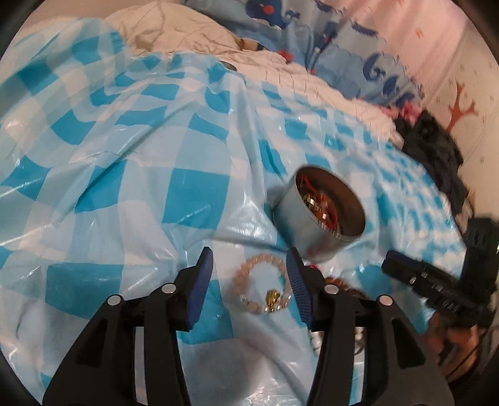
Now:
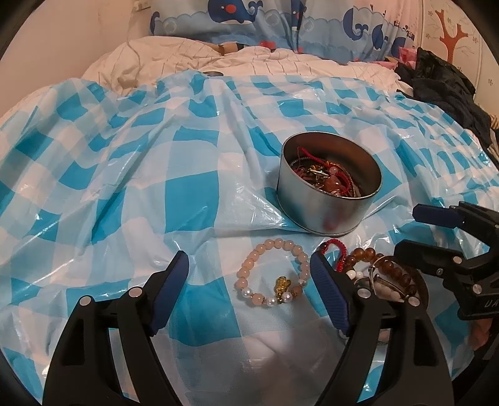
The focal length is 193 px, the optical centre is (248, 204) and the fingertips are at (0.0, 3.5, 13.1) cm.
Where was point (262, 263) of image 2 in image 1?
[255, 273]
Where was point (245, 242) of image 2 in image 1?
[238, 250]
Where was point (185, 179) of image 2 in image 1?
[193, 172]
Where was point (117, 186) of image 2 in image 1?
[119, 156]
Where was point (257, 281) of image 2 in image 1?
[251, 289]
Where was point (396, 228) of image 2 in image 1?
[361, 267]
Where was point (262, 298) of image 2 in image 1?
[257, 306]
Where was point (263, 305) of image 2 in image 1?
[256, 312]
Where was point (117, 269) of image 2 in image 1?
[103, 250]
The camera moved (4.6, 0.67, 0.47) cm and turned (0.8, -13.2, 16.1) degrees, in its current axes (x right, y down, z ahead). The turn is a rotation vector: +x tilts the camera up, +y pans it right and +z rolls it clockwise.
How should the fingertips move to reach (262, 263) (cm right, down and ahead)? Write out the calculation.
In image 1: (255, 273)
Lens distortion: small
Without the rotation = (255, 273) rotated by (-0.8, 13.2, -16.1) degrees = (321, 268)
Shift in x = 321 - 262 = 59 px
Pixels from centre = 321 - 248 = 73 px
Depth = (focal length * move right - pixels from centre * move ahead) / shift = (193 * 4.6 - 73 * 0.47) / 59 = (887.8 - 34.31) / 59 = 853.49 / 59 = 14.5 cm
Right of the camera: about 1.1 cm
Down from the camera: about 4.6 cm
From the fingertips = (right, down, depth) - fingertips = (1.1, 4.6, 14.5) - (0.0, 3.5, 13.1) = (1.1, 1.1, 1.4) cm
Is that point where the fingertips would close? maybe
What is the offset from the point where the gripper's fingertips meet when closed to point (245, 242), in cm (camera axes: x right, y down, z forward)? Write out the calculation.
In image 1: (238, 250)
Lens distortion: small
Without the rotation = (238, 250) rotated by (-0.8, 13.2, -16.1) degrees = (296, 249)
Shift in x = 296 - 245 = 51 px
Pixels from centre = 296 - 248 = 48 px
Depth = (focal length * move right - pixels from centre * move ahead) / shift = (193 * 4.6 - 48 * 0.47) / 51 = (887.8 - 22.56) / 51 = 865.24 / 51 = 17.0 cm
Right of the camera: about -0.2 cm
Down from the camera: about 3.5 cm
From the fingertips = (right, down, depth) - fingertips = (-0.2, 3.5, 17.0) - (0.0, 3.5, 13.1) = (-0.2, 0.0, 3.9) cm
Is that point where the fingertips would close? no
